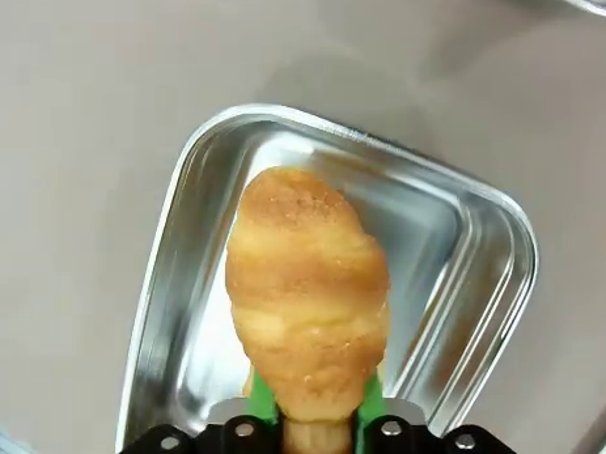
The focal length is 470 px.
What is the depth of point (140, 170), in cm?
20.4
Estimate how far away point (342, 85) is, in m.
0.19
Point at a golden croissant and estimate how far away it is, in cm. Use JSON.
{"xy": [306, 275], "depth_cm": 11.0}
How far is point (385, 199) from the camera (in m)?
0.20
